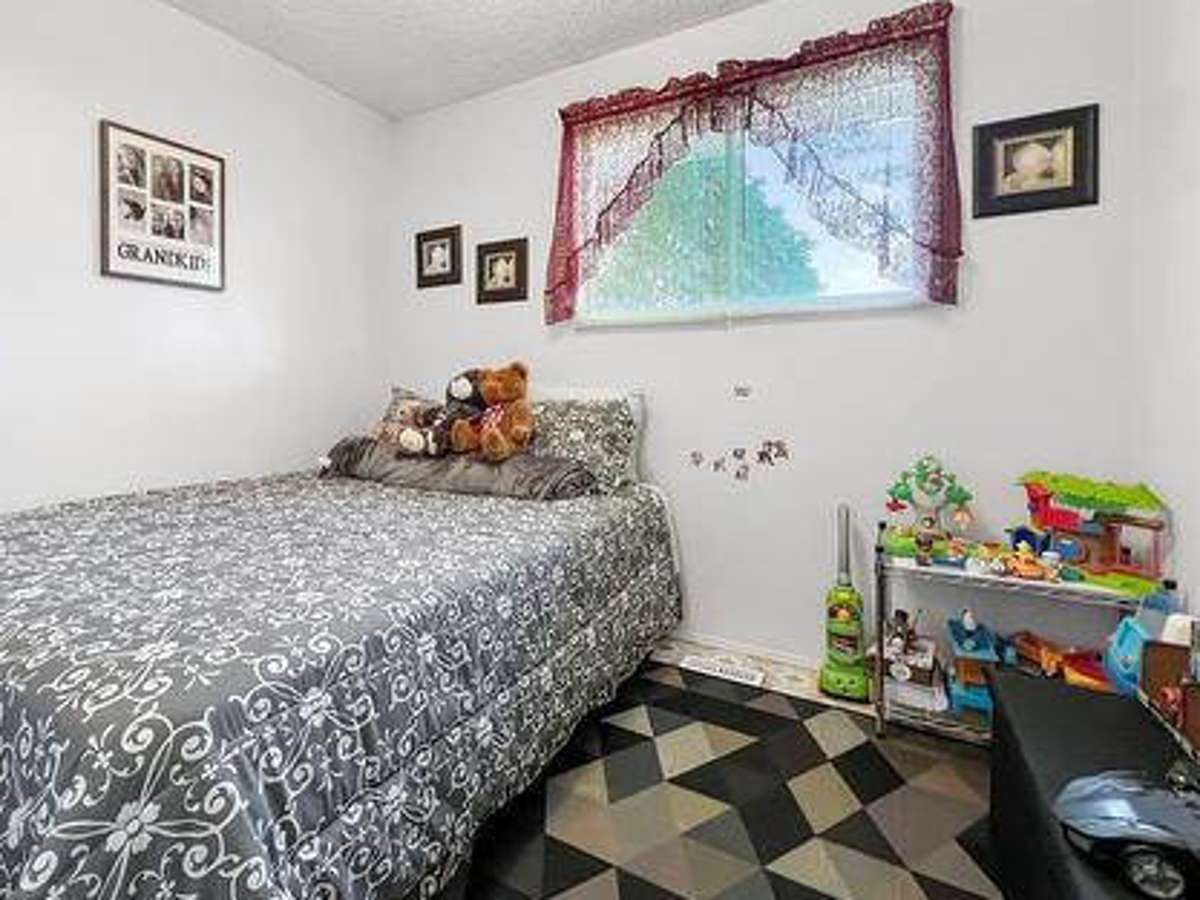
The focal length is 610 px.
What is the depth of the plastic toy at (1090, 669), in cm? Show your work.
Edge pixels: (1064, 679), (1110, 680)
Physical size ≈ 12.4 cm
Apparent size = √((1110 − 1064)² + (680 − 679)²) = 46 px
Depth = focal length × physical size / apparent size = 610 × 12.4 / 46 = 164.4 cm
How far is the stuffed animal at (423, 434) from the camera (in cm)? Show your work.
Edge pixels: (396, 432), (449, 431)
Physical size ≈ 21.9 cm
Apparent size = √((449 − 396)² + (432 − 431)²) = 53 px
Depth = focal length × physical size / apparent size = 610 × 21.9 / 53 = 252.1 cm
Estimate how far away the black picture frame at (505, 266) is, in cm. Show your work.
Edge pixels: (501, 240), (501, 303)
Physical size ≈ 30.5 cm
Apparent size = 303 − 240 = 63 px
Depth = focal length × physical size / apparent size = 610 × 30.5 / 63 = 295.3 cm
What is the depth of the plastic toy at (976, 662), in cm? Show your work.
Edge pixels: (970, 610), (974, 712)
Physical size ≈ 30.5 cm
Apparent size = √((974 − 970)² + (712 − 610)²) = 102 px
Depth = focal length × physical size / apparent size = 610 × 30.5 / 102 = 182.4 cm
